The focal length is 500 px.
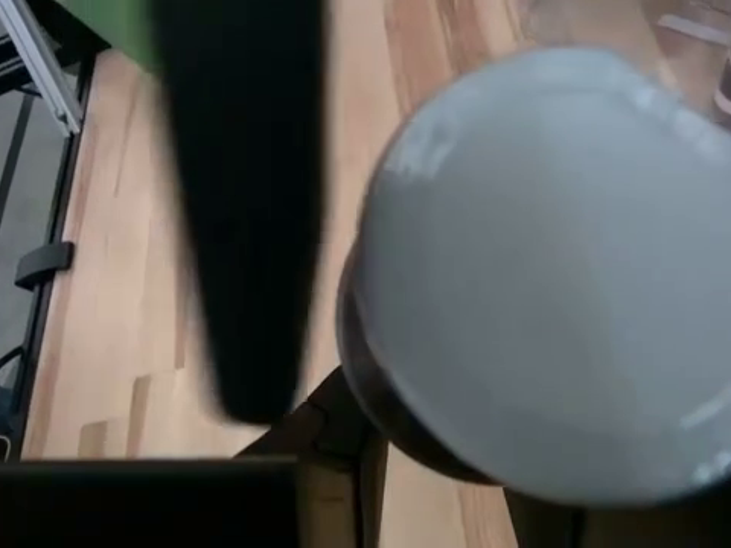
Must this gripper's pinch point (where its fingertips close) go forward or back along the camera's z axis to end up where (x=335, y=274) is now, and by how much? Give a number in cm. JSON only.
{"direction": "forward", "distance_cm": 22.2}

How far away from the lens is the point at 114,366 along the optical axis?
374 mm

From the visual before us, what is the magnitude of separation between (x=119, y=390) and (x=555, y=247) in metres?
0.38

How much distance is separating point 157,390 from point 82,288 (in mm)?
131

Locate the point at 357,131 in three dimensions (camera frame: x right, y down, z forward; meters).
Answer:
(-0.006, -0.107, 0.374)

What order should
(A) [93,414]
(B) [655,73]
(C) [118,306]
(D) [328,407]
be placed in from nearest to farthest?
(D) [328,407] < (B) [655,73] < (A) [93,414] < (C) [118,306]

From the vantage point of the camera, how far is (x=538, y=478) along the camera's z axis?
4.8 cm

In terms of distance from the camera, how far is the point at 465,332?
52 mm

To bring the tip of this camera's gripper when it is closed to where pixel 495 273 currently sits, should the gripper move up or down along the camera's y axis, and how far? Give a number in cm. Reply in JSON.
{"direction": "up", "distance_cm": 1.9}

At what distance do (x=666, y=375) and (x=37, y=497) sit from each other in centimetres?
5.5

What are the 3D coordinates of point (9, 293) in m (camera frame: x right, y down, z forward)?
(-1.257, 0.067, 1.810)

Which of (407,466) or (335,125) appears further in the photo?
(335,125)

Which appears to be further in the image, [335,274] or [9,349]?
[9,349]

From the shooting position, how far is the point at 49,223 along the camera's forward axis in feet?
1.54

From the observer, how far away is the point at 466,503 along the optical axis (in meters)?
0.25

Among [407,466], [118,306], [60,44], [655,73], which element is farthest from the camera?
[60,44]

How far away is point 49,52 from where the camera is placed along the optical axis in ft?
1.64

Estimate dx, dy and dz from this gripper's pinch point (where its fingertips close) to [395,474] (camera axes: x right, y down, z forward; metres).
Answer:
(0.000, 0.091, 0.161)

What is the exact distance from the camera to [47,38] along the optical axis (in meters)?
0.52

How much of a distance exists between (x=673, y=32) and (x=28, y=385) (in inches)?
20.90

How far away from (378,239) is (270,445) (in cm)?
3.0

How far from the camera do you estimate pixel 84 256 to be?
1.425ft

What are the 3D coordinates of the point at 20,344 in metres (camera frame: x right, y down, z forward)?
(-0.282, 0.058, 0.418)

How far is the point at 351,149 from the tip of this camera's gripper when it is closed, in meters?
0.28

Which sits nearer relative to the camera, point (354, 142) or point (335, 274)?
point (335, 274)

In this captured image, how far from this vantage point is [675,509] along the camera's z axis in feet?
0.14

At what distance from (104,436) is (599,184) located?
0.39 m
